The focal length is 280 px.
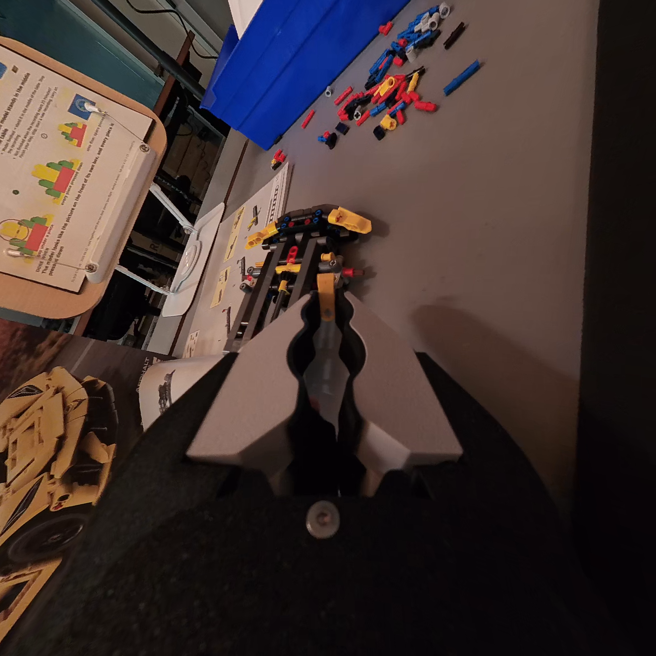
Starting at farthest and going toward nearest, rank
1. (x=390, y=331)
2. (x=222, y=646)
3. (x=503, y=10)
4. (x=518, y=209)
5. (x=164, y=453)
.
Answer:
(x=503, y=10) > (x=518, y=209) > (x=390, y=331) > (x=164, y=453) > (x=222, y=646)

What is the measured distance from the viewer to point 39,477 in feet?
0.977

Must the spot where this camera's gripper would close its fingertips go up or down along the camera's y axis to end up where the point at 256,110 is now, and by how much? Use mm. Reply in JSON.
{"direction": "up", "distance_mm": 288}

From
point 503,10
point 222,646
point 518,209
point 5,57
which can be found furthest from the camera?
point 5,57

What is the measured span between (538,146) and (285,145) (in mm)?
349

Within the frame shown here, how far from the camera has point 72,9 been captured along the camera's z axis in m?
2.932

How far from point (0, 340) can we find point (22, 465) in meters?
0.136

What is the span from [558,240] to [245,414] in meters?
0.150

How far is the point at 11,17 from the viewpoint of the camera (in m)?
2.777

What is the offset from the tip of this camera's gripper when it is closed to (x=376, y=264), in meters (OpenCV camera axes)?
(0.035, -0.032, 0.047)

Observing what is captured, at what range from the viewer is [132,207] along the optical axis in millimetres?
401

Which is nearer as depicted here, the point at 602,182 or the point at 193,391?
the point at 193,391

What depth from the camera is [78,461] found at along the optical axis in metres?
0.322

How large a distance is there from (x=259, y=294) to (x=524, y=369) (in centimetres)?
17.5

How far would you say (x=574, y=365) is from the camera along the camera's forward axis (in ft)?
0.354

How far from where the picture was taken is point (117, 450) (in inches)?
13.70

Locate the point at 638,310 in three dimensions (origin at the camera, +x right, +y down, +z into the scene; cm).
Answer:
(9.9, -0.5, 8.8)

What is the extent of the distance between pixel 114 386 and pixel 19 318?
1.660 m

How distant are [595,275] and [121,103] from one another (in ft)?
1.942

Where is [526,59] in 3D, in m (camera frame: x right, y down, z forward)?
(0.119, -0.162, 0.166)

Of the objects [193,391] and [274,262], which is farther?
[274,262]

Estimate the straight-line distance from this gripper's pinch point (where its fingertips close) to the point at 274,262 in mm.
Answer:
93

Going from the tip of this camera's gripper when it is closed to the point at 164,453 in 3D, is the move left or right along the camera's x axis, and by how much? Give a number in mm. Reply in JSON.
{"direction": "left", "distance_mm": 38}

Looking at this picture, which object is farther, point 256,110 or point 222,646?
point 256,110

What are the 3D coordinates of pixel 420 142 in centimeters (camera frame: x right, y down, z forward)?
(6.9, -13.9, 20.6)

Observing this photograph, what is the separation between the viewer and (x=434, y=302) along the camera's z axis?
0.158 metres

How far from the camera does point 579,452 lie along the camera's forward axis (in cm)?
9.5
